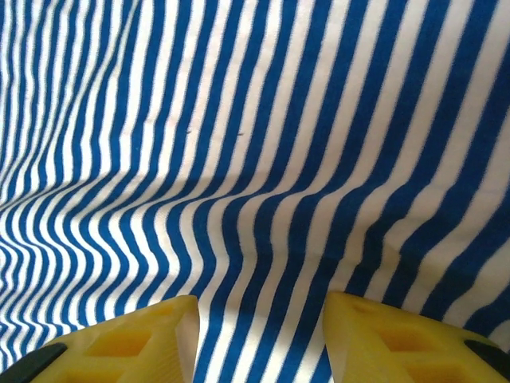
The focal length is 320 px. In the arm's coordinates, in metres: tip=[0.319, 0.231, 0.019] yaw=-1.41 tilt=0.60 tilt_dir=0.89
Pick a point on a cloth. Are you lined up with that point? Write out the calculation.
Cloth: at (252, 155)
Where the gripper would land if lowered vertically: (274, 299)
Offset right in the picture ≈ -0.006 m
Offset up in the picture ≈ 0.047 m
Picture right, in the arm's axes = (cos(yaw), sin(yaw)) = (cos(-1.41), sin(-1.41)) = (0.160, -0.987)
Picture up, in the arm's axes = (-sin(yaw), cos(yaw)) = (0.987, 0.160)
Move = offset right × picture right + offset up × picture up = -0.006 × (0.160, -0.987) + 0.047 × (0.987, 0.160) = (0.045, 0.013) m
Goal = tip + move = (0.319, 0.231) + (0.045, 0.013) = (0.364, 0.244) m
Length of the move = √(0.045² + 0.013²) = 0.047 m
Lined up (within 0.02 m)? 0.047 ≥ 0.02, so no
